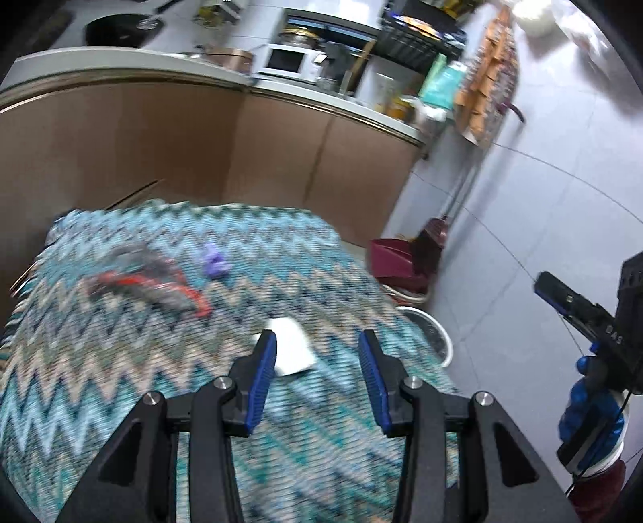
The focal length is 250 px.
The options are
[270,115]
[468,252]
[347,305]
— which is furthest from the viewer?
[270,115]

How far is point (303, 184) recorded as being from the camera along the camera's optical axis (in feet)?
3.944

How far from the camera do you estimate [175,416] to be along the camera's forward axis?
0.060 m

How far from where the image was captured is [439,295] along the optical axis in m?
0.875

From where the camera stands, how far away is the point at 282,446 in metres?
0.187

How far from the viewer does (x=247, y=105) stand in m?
0.971

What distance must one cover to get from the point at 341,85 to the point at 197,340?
5.156 ft

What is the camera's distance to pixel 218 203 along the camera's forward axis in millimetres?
1220

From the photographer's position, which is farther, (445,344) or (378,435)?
(445,344)

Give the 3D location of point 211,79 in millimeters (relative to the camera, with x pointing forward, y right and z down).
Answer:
(607, -374, -665)

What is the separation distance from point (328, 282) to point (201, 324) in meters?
0.212

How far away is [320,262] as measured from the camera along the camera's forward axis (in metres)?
0.438

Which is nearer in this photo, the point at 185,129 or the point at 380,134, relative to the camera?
the point at 185,129

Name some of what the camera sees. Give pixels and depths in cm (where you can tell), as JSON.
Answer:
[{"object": "dark red dustpan", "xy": [396, 258], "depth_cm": 93.2}, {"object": "blue glove", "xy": [608, 406]}, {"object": "round white-rimmed waste bin", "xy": [436, 334], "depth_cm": 74.0}, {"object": "small purple crumpled scrap", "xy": [215, 264], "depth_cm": 31.6}]

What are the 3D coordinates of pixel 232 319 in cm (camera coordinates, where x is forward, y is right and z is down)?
(28.7, -10.5, 5.9)

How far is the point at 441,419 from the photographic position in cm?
5.6

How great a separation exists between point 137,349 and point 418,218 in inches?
44.43

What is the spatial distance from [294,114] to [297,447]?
47.84 inches
